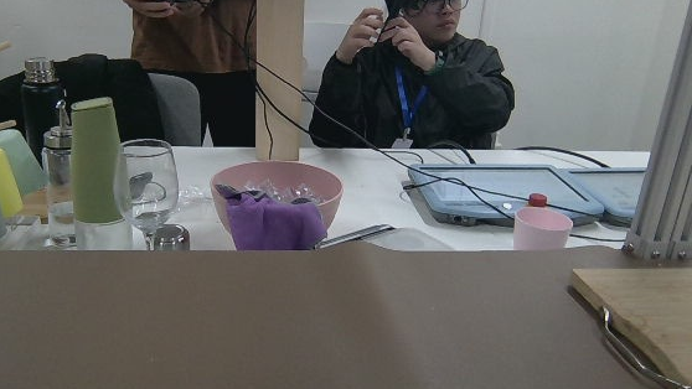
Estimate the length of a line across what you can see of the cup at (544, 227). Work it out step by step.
Physical size ~ 8.0 cm
Edge pixels: (514, 227), (572, 227)
Apparent size = 572 - 514 = 58 px
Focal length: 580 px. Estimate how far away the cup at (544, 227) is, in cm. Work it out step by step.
Depth = focal length * physical size / apparent size = 580 * 8.0 / 58 = 80.0 cm
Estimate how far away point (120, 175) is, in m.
0.659
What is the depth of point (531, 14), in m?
2.518
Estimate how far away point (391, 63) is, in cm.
145.7
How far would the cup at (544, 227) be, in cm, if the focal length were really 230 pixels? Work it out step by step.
Depth = focal length * physical size / apparent size = 230 * 8.0 / 58 = 31.7 cm
